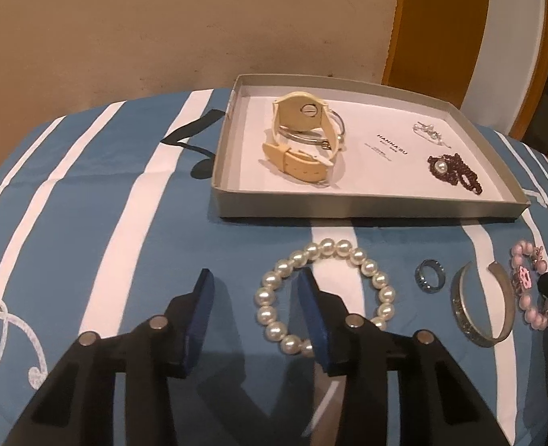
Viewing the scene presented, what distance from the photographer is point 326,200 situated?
13.7cm

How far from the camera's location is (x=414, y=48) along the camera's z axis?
0.787 feet

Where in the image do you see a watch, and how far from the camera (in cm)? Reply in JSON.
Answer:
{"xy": [304, 136], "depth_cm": 21.2}

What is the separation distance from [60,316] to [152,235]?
86mm

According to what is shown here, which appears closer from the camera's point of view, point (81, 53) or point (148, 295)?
point (148, 295)

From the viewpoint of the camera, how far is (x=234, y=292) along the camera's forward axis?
0.413 ft

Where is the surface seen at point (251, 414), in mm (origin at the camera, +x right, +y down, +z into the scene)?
(-8, 89, 88)

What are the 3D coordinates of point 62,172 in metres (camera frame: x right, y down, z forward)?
(-0.218, -0.051, 0.181)

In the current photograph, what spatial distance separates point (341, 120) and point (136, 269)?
223mm

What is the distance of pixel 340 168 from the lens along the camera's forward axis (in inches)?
7.34

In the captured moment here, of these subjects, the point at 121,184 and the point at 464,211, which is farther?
the point at 121,184

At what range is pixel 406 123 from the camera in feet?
0.811

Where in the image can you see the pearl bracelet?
(328, 247)

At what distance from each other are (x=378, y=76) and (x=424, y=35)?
0.106 meters

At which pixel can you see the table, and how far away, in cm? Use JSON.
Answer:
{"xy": [57, 202], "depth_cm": 15.7}

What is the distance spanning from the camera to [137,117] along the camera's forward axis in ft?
0.791

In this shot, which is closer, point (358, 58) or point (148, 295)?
point (148, 295)

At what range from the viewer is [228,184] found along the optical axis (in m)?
0.169

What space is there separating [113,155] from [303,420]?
25.5cm

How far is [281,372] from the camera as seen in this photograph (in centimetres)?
10.2
